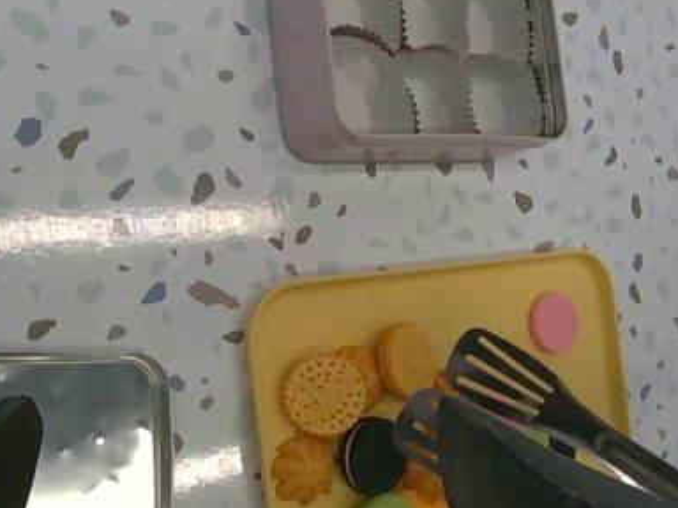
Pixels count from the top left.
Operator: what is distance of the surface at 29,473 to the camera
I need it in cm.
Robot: 13.3
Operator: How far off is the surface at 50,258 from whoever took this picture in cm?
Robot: 33.2
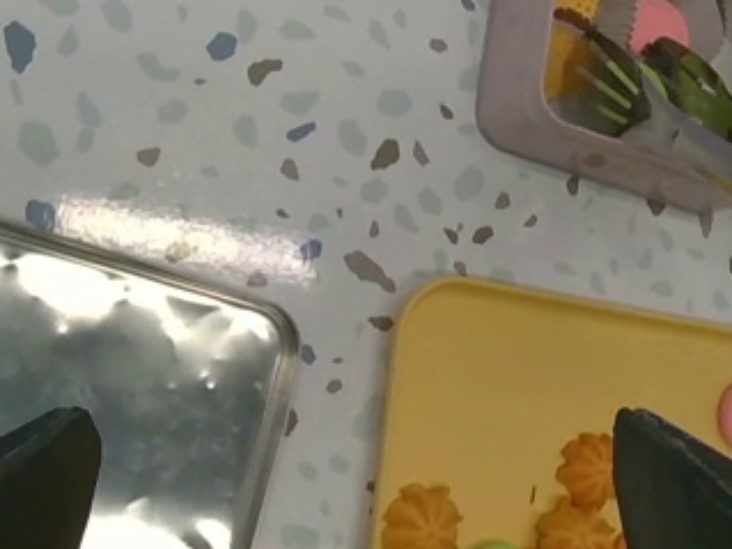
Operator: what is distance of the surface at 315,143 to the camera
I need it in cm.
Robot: 43.7
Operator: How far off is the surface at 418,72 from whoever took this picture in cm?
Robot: 46.4
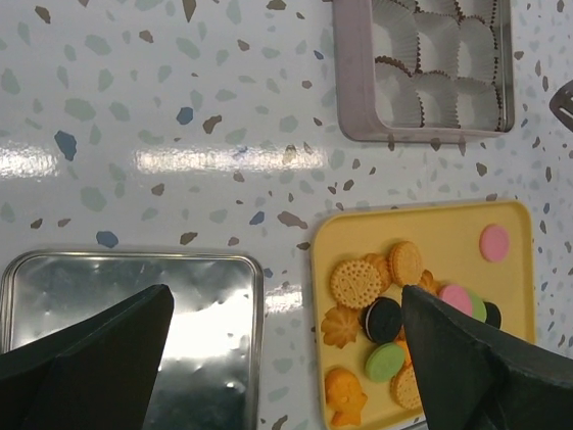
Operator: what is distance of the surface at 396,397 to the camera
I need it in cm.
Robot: 39.6
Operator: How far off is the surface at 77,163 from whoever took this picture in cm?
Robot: 29.7
